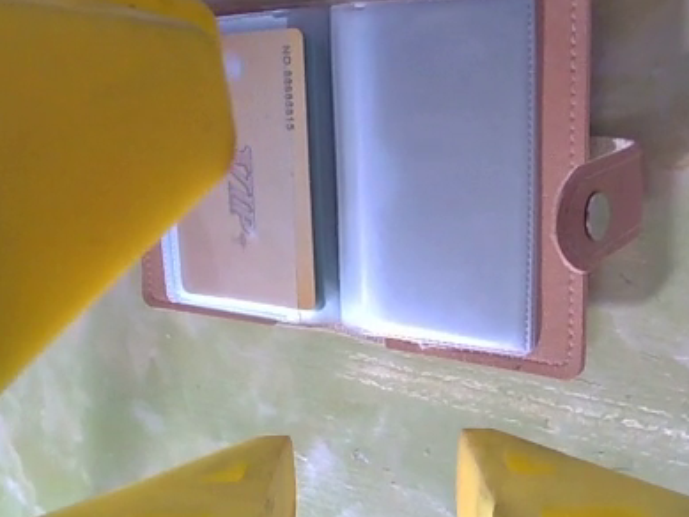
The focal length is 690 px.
The estimated depth of the open tan-brown bifold card holder located at [500, 177] from the camera is 17.7 cm.
The spot at [562, 314] has a depth from the camera of 17.8 cm.
The segment joining the spot at [362, 13] and the open tan-brown bifold card holder located at [500, 177] has a length of 6.0 cm.
In this image, the depth of the spot at [401, 181] is roughly 19.2 cm.
A string stretched from the spot at [535, 151] to the spot at [169, 186] would measure 12.5 cm.
